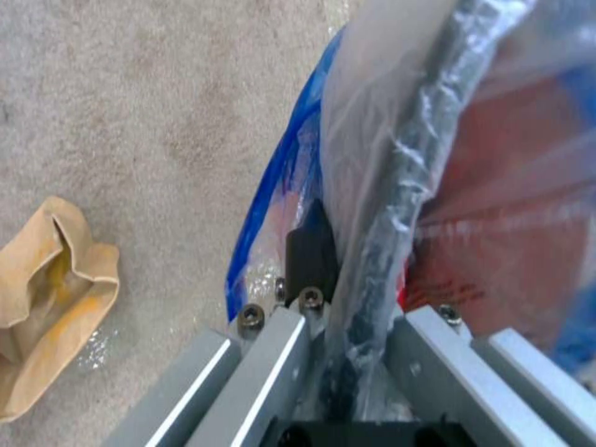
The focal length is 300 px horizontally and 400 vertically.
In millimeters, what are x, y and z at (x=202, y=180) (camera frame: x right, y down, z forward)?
(-126, -42, 406)

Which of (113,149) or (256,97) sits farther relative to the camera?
(256,97)

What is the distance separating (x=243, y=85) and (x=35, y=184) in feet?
0.858

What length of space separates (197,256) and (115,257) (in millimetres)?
96

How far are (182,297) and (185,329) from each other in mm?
33

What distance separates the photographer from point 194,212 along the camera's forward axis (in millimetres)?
403

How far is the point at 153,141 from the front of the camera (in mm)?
384

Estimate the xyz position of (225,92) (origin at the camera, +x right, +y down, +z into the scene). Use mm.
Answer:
(-98, -133, 411)

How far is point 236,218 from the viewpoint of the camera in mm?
422

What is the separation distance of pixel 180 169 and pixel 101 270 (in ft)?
0.432

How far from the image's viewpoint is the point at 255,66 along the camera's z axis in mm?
423

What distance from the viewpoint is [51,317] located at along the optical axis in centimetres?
33.2

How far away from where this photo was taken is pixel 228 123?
1.358ft

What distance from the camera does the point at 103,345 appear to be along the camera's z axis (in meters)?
0.372

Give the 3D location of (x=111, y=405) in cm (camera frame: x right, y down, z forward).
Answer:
(-23.4, 17.3, 37.8)

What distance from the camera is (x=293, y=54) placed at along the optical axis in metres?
0.440

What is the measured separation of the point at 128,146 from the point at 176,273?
134 millimetres

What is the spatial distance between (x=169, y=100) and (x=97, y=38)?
9.4 centimetres

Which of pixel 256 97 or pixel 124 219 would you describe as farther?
pixel 256 97

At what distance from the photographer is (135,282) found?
382 millimetres
